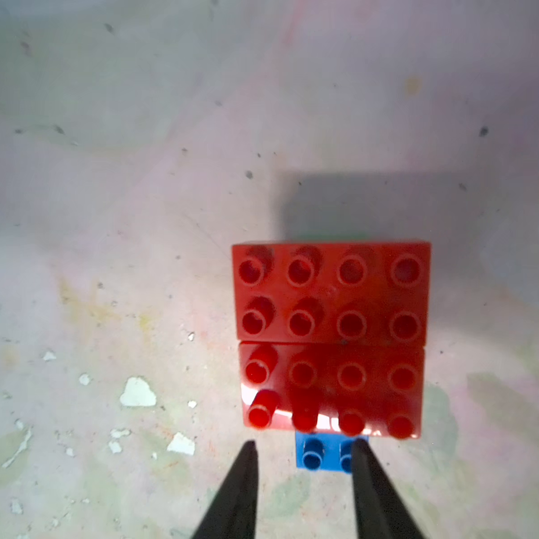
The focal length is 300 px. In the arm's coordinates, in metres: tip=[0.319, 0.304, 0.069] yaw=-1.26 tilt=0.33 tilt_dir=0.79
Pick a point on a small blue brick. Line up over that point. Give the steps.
Small blue brick: pixel (321, 450)
Spot straight below the gripper: (304, 429)
Offset right in the picture ≈ 0.006 m
Offset up in the picture ≈ -0.015 m
Picture right, in the arm's axes = (cos(yaw), sin(yaw)) = (cos(-1.26), sin(-1.26)) = (0.306, -0.952)
Picture up, in the arm's axes = (-sin(yaw), cos(yaw)) = (0.952, 0.306)
Move = offset right × picture right + offset up × picture up = 0.006 × (0.306, -0.952) + (-0.015) × (0.952, 0.306) = (-0.012, -0.010) m
Target = tip + move = (0.319, 0.304) + (-0.012, -0.010) = (0.307, 0.294) m
Length of the move = √((-0.012)² + (-0.010)²) = 0.016 m
Lined up before moving (within 0.02 m)? 0.016 < 0.02, so yes
